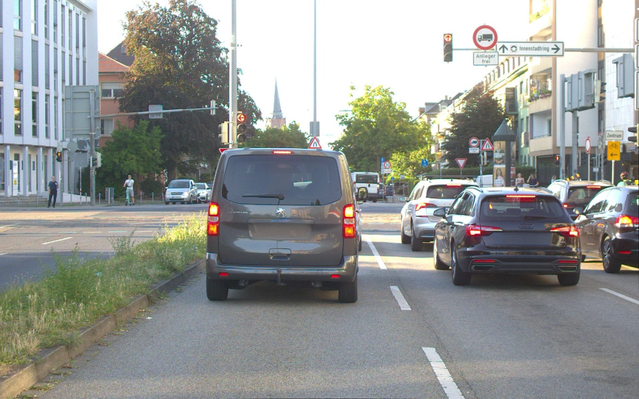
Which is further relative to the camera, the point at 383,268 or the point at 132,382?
the point at 383,268

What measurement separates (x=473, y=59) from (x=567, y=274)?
58.6ft

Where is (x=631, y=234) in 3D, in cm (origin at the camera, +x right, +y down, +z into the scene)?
(510, 63, 1849)

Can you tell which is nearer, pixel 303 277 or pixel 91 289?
pixel 91 289

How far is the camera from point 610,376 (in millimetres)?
9144

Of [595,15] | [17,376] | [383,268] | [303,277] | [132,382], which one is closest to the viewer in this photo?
[17,376]

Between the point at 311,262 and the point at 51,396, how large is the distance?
5.63 metres

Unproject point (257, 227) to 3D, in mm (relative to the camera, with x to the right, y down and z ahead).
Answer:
(-700, 369, 13307)

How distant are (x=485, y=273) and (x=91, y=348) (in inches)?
292

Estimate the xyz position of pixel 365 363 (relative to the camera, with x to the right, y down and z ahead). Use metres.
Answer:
(0.41, 1.42, 9.70)

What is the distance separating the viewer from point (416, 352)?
1021 cm

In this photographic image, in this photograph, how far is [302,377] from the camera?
888 cm

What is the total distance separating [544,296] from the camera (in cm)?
1523

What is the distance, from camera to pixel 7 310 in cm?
1050

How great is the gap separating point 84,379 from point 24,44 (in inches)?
2859

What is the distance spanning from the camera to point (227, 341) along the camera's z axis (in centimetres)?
1069

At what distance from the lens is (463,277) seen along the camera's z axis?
1632 cm

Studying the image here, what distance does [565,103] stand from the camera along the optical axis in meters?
77.0

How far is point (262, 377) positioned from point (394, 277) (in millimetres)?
9323

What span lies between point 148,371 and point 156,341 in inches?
62.8

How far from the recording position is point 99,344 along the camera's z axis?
10304mm

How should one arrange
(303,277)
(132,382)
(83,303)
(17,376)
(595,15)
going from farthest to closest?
(595,15), (303,277), (83,303), (132,382), (17,376)

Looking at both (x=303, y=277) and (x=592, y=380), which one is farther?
(x=303, y=277)
